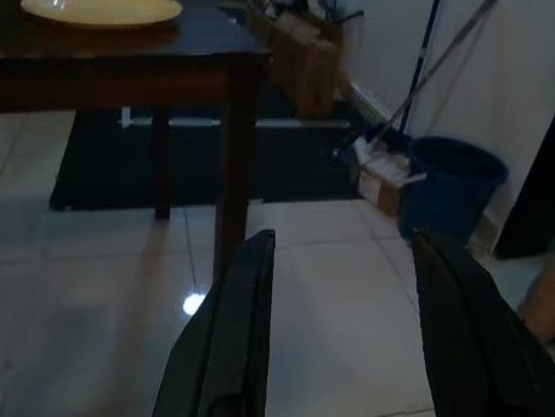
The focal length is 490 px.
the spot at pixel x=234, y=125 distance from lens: 62.6 centimetres
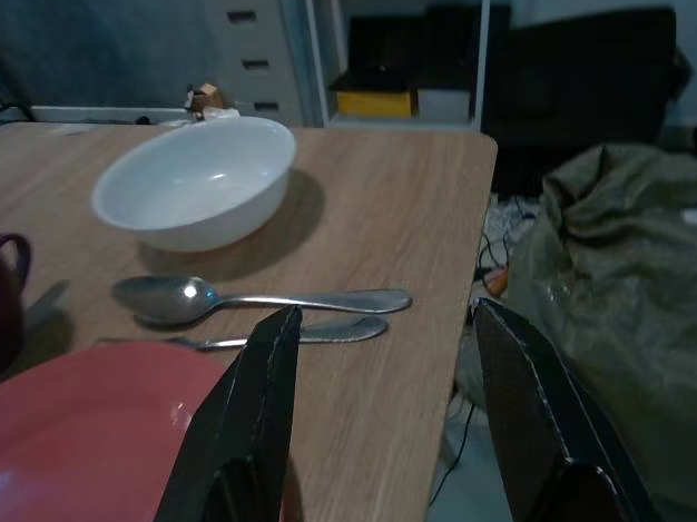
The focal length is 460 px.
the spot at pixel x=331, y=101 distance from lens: 142.2 centimetres
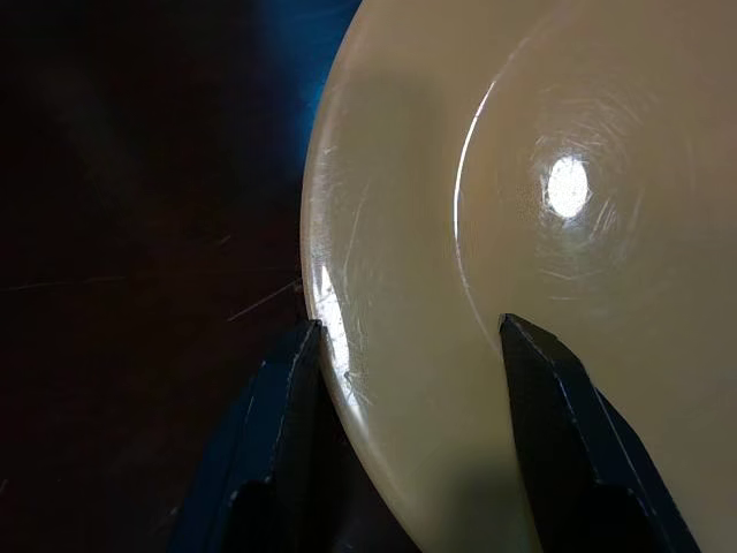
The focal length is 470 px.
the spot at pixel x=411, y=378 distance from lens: 10.1 centimetres
